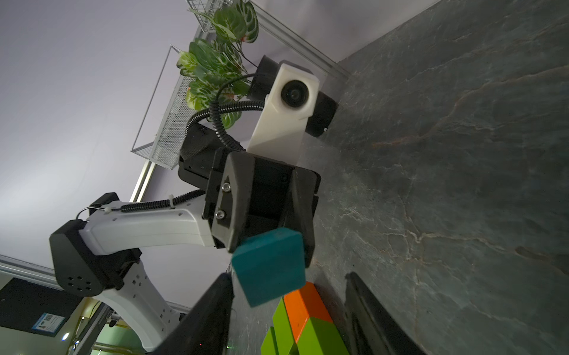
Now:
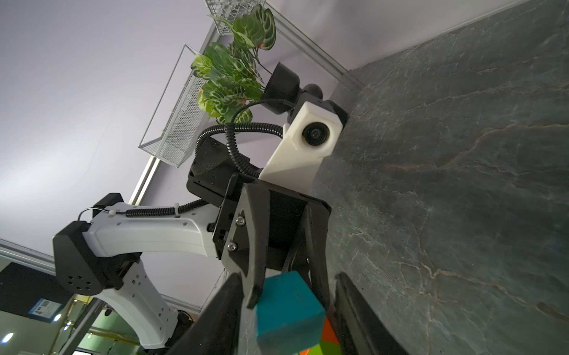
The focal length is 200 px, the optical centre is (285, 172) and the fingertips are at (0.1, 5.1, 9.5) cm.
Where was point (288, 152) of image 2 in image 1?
[270, 117]
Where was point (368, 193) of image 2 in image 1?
[357, 173]
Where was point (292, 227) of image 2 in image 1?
[282, 197]
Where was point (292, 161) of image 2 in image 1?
[276, 129]
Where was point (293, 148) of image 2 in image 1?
[274, 112]
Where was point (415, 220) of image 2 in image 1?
[401, 190]
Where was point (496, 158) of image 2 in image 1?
[473, 117]
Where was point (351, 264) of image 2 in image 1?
[342, 243]
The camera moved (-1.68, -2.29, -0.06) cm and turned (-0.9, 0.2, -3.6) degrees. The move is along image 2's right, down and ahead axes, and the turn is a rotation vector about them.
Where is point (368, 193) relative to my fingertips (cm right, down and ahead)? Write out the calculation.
Match in image 1: (357, 173)
Lens distortion: small, but non-square pixels can throw off triangulation
Estimated depth ≈ 26.9 cm
Right of the camera ≈ 11.2 cm
Down from the camera ≈ 2.6 cm
Offset = (right, down, depth) − fingertips = (11.2, 2.6, 26.9) − (0.1, 5.1, 9.5) = (11.1, -2.5, 17.4) cm
Between the fingers? no
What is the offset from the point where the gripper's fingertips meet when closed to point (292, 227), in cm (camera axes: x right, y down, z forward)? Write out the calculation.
Match in image 1: (282, 197)
Lens distortion: small, but non-square pixels can throw off triangulation
Estimated depth ≈ 17.2 cm
Right of the camera ≈ 0.6 cm
Down from the camera ≈ 4.4 cm
Offset = (right, down, depth) − fingertips = (0.6, 4.4, 17.2) − (0.1, 5.1, 9.5) = (0.5, -0.7, 7.7) cm
Between the fingers? no
